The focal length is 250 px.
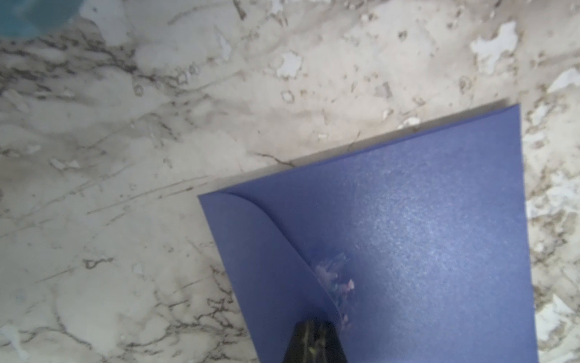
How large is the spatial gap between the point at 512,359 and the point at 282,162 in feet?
0.391

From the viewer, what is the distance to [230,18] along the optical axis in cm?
8.3

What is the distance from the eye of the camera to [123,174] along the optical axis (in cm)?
9.4

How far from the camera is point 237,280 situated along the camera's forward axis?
9.3 centimetres

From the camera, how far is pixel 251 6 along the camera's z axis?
8.2cm

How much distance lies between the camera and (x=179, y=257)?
0.316ft

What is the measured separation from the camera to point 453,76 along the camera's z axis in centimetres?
7.9

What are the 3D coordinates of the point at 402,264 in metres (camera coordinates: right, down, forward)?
(0.042, 0.029, 0.087)

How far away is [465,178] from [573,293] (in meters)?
0.065

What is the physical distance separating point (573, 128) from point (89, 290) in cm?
18.7

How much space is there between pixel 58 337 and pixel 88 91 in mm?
93

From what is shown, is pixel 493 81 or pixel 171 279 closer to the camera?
pixel 493 81

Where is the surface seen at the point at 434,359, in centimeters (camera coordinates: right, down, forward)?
(5.9, 6.8, 9.2)

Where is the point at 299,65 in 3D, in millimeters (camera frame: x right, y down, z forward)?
(4, -36, 83)

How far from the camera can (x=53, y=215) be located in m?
0.098

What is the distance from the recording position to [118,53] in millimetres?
87

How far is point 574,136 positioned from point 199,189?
0.133m

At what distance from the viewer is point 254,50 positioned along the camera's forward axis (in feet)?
0.274

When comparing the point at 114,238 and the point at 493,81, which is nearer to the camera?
the point at 493,81

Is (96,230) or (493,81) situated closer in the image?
(493,81)

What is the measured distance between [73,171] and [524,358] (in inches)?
7.34
